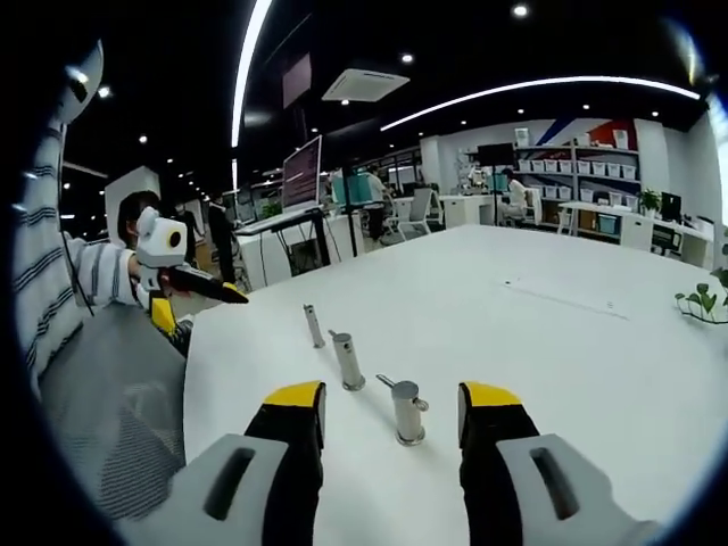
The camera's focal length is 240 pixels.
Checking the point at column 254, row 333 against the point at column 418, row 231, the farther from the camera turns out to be the point at column 418, row 231.
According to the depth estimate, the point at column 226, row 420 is 198 mm from the camera.
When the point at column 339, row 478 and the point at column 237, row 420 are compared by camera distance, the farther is the point at column 237, row 420.
